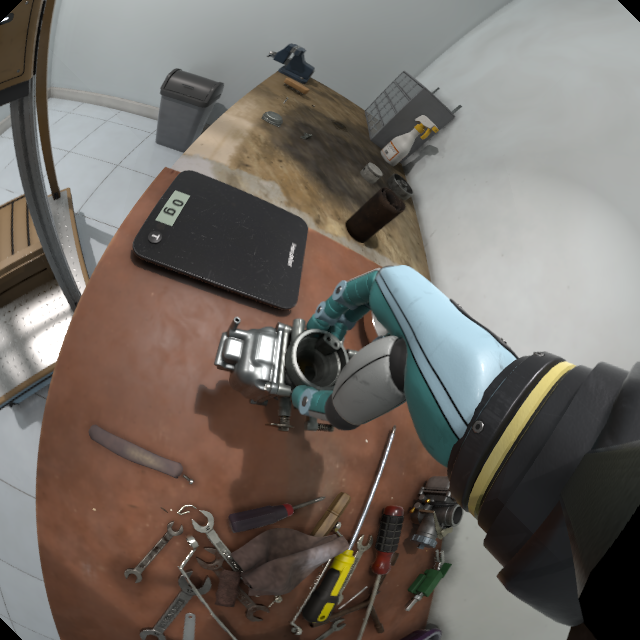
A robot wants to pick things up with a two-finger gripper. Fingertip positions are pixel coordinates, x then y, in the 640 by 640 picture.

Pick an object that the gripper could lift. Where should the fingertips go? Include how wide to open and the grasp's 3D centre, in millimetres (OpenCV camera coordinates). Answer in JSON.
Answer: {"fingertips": [[273, 493], [280, 523]], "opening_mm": 40, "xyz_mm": [-47, 207, 235]}

